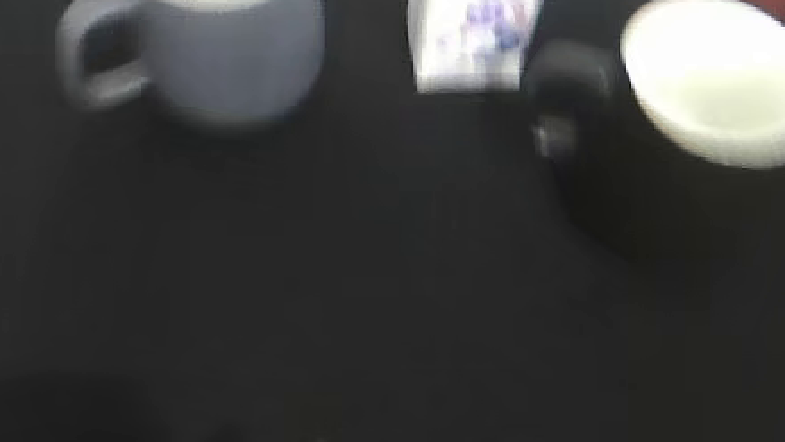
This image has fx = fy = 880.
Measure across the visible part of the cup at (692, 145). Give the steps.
Actual size ~ 12.5 cm
Edge pixels: (636, 11), (737, 252)
Size in pixels = sqrt((737 - 636)**2 + (252 - 11)**2) = 261 px
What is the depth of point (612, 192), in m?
0.39
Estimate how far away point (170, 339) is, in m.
0.37
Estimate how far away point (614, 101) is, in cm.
36.9
